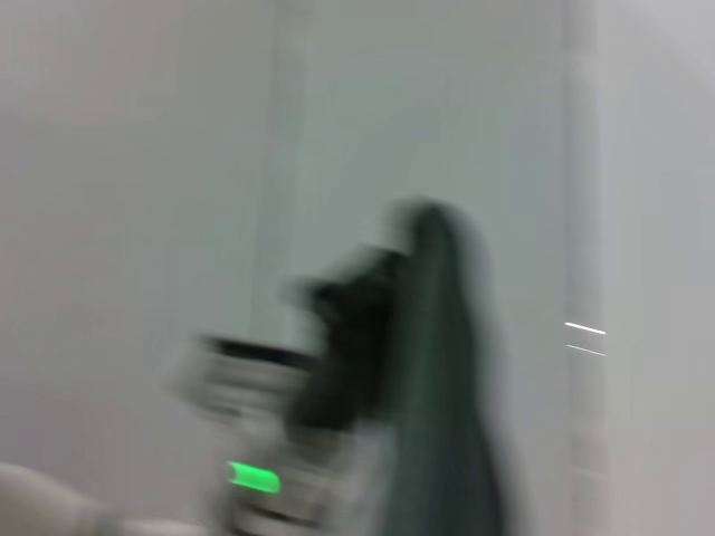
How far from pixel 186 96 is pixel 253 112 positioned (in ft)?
0.259

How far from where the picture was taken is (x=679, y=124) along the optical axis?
729 mm

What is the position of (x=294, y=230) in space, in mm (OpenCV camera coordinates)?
(-83, -46, 794)

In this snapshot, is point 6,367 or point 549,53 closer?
point 6,367

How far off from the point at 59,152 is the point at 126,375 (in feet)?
0.853

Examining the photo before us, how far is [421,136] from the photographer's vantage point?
85.1 centimetres

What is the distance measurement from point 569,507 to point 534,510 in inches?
1.61

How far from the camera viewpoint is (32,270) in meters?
0.727

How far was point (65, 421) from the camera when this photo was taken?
70.4 cm

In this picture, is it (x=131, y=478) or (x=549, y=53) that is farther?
(x=549, y=53)

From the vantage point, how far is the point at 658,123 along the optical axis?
2.490 ft

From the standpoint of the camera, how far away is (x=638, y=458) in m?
0.746

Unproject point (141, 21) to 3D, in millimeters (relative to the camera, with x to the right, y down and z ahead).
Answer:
(-266, -295, 812)

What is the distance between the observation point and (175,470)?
2.340 feet

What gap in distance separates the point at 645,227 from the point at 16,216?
688mm

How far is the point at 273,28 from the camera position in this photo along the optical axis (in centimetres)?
84.8

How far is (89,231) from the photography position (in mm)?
748

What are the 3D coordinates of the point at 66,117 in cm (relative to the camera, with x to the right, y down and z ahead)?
(-33.5, -17.1, 76.7)

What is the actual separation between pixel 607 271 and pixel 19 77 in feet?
2.349

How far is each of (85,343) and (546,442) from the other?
0.523 m
